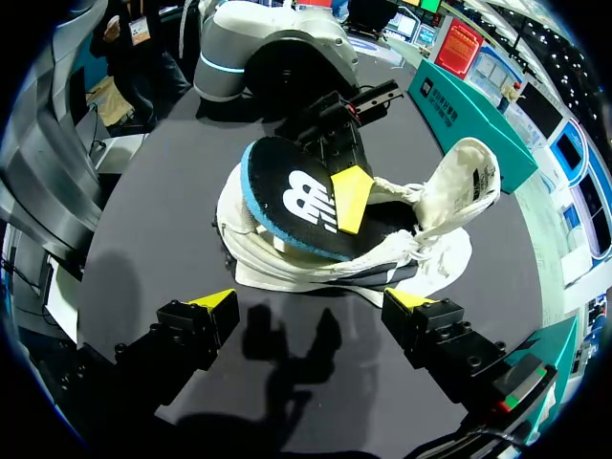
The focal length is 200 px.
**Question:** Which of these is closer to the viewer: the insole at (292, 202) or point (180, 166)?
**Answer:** Checking the insole at (292, 202) against point (180, 166), the one with less depth is the insole at (292, 202).

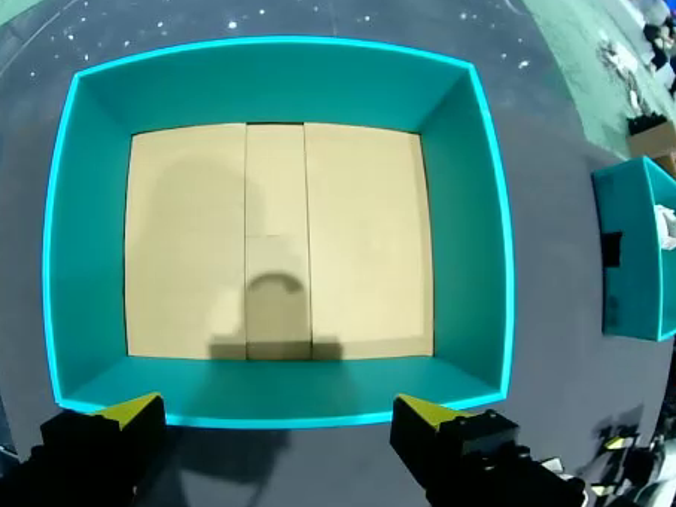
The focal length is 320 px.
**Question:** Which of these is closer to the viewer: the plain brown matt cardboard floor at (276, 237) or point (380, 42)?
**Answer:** Checking the plain brown matt cardboard floor at (276, 237) against point (380, 42), the one with less depth is the plain brown matt cardboard floor at (276, 237).

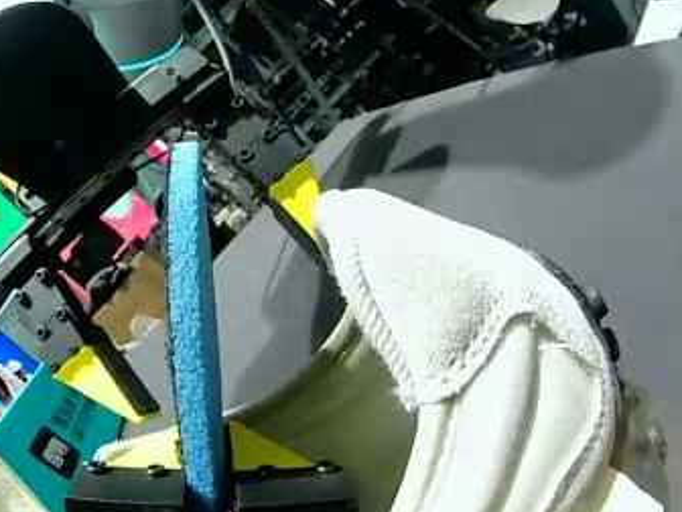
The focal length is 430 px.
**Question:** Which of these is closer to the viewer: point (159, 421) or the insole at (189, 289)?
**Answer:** Checking point (159, 421) against the insole at (189, 289), the one with less depth is the insole at (189, 289).

